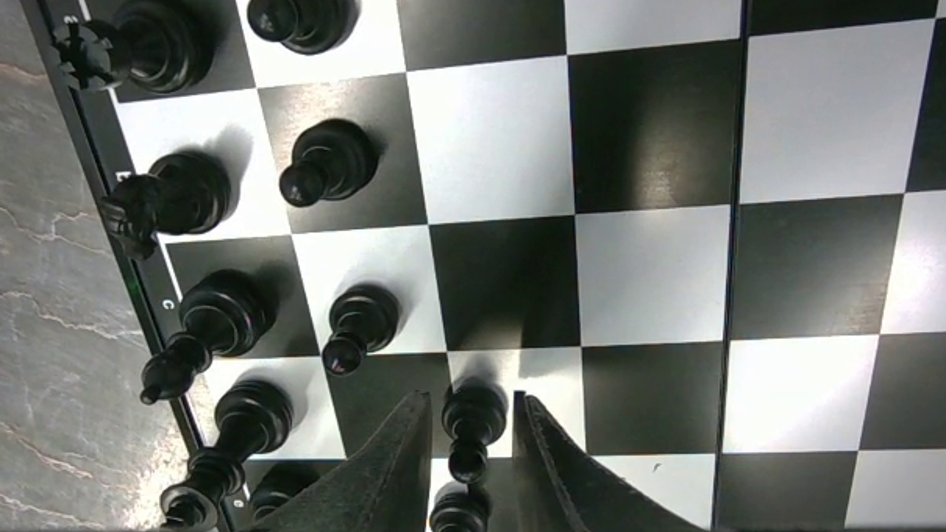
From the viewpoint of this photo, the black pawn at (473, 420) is 15.7 cm away.
